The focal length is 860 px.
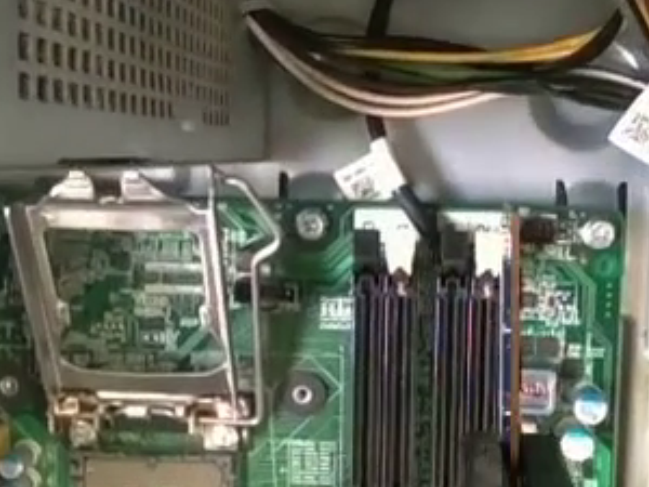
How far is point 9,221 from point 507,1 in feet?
0.426

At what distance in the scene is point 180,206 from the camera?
0.639ft

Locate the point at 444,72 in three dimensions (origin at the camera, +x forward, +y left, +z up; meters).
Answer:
(0.209, -0.030, 0.042)

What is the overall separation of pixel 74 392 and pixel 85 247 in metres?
0.036

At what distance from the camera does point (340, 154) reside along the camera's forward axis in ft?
0.731

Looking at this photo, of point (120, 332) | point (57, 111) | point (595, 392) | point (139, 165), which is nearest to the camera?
point (57, 111)

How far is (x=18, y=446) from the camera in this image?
0.232 metres

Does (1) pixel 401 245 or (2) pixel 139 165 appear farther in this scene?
(1) pixel 401 245

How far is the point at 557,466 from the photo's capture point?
0.478 feet

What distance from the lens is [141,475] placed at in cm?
22.8

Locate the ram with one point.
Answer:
(509, 349)

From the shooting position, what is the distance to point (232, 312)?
0.704 ft

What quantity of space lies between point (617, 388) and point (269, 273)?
3.67 inches

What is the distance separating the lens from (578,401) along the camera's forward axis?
20.5 centimetres

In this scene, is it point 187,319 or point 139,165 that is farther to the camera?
point 187,319

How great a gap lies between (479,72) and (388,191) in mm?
38

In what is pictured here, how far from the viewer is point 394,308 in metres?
0.211

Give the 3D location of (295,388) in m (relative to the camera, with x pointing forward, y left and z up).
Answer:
(0.222, 0.007, -0.037)
